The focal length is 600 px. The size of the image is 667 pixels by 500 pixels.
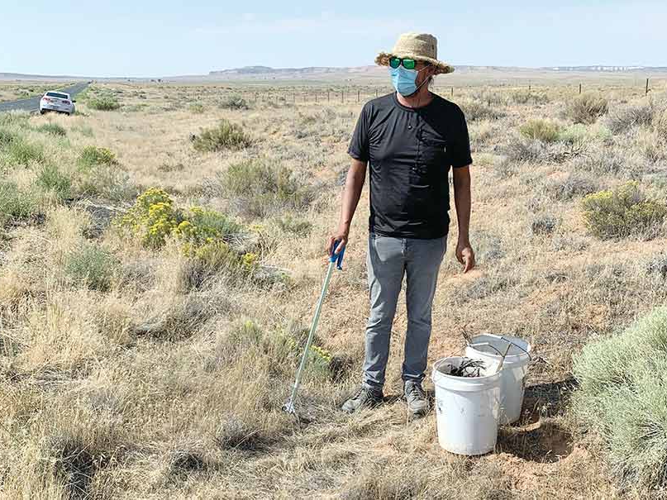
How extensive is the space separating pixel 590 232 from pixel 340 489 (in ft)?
17.4

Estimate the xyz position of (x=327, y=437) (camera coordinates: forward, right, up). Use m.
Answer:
(3.48, -0.03, -1.10)

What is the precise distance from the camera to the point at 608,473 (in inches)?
117

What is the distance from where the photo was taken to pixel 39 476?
2.74m

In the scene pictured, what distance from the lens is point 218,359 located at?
165 inches

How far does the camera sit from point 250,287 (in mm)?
5948

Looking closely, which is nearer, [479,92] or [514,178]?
[514,178]

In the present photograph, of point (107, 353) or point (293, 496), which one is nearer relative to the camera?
point (293, 496)

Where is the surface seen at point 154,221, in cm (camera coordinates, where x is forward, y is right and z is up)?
(699, -210, 34)

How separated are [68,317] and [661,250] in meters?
5.61

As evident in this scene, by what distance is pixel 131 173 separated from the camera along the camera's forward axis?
42.6ft

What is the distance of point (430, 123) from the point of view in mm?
3267

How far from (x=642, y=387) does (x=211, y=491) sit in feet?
7.39

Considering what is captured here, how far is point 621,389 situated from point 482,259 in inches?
137

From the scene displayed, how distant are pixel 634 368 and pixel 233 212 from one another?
7.33 m

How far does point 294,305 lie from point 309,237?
2.33 metres

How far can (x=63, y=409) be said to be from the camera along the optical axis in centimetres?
332

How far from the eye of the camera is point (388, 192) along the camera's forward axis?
3410mm

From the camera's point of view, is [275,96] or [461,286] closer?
[461,286]

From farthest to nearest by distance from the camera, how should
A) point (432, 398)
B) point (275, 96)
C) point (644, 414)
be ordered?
point (275, 96) > point (432, 398) > point (644, 414)

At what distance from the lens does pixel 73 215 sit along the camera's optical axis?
24.9 feet

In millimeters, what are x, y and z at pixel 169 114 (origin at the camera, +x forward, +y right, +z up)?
(35315, -9705, 8039)

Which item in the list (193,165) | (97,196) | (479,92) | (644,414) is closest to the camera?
(644,414)
